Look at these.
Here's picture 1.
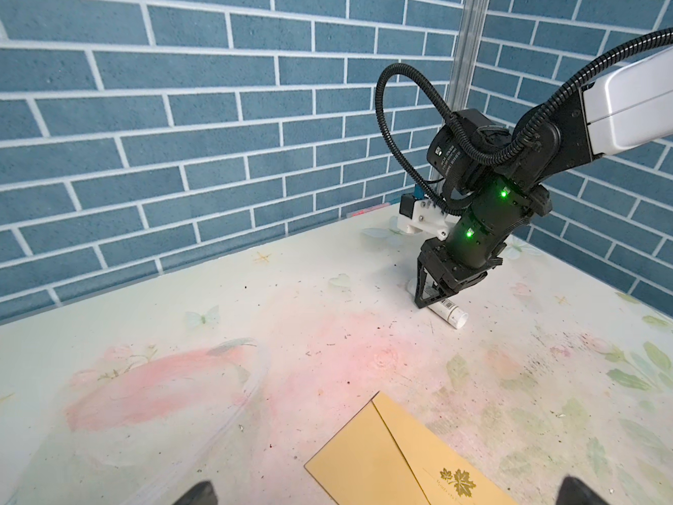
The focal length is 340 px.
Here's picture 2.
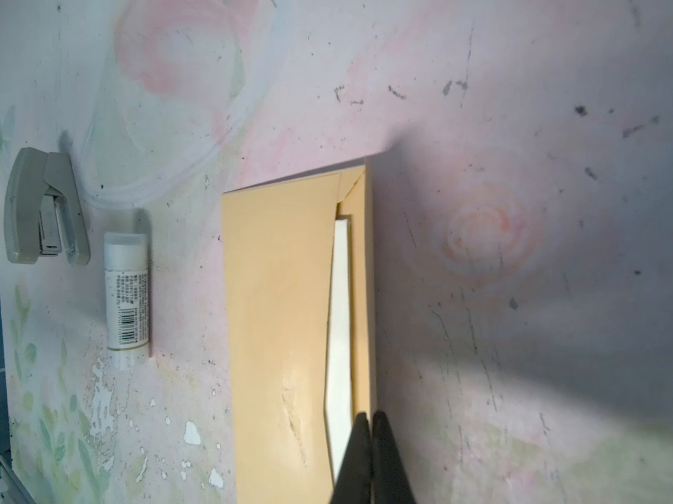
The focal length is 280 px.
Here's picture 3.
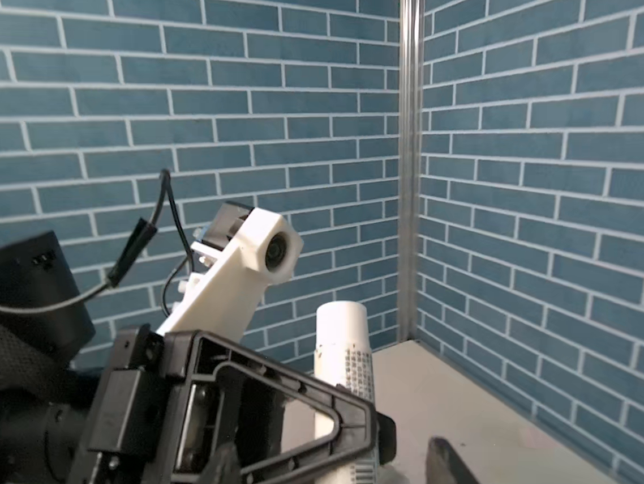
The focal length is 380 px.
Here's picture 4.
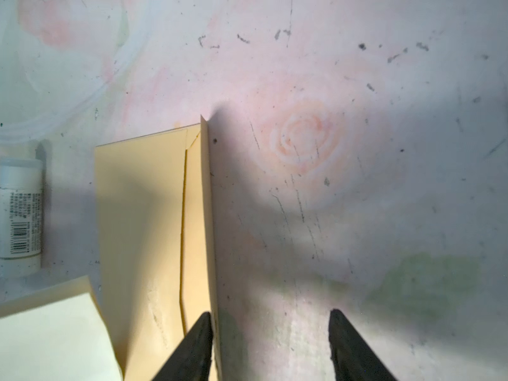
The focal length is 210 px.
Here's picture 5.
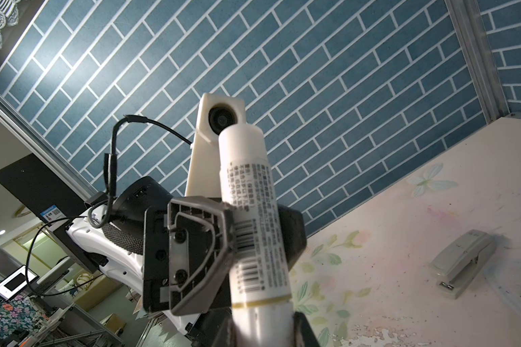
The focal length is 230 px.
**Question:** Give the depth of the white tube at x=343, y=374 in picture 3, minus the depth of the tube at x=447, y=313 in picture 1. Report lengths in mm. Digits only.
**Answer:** -339

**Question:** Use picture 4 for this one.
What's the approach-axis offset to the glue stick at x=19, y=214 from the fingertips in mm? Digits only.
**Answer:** 100

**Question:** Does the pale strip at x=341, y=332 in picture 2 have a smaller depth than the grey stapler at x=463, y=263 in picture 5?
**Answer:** Yes.

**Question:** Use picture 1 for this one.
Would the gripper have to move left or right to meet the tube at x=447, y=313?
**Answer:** right

